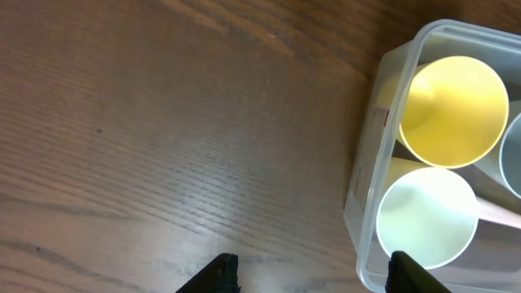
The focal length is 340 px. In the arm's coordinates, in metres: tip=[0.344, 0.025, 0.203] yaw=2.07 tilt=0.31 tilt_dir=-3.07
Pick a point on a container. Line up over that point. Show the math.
Container: at (370, 187)
Going straight down, the gripper lands at: (273, 147)
Error right in the image ≈ 0.060 m
Error up in the image ≈ -0.012 m
Image right, in the arm's axes = (cos(yaw), sin(yaw)) = (cos(2.07), sin(2.07)) = (-0.479, 0.878)
Image up, in the arm's axes = (-sin(yaw), cos(yaw)) = (-0.878, -0.479)
Move = error right * image right + error up * image up = 0.060 * (-0.479, 0.878) + (-0.012) * (-0.878, -0.479) = (-0.018, 0.058) m
New position = tip + move = (0.344, 0.025) + (-0.018, 0.058) = (0.326, 0.083) m
Length of the move = sqrt((-0.018)^2 + 0.058^2) = 0.061 m
Lined up already (within 0.02 m)? 0.061 >= 0.02, so no
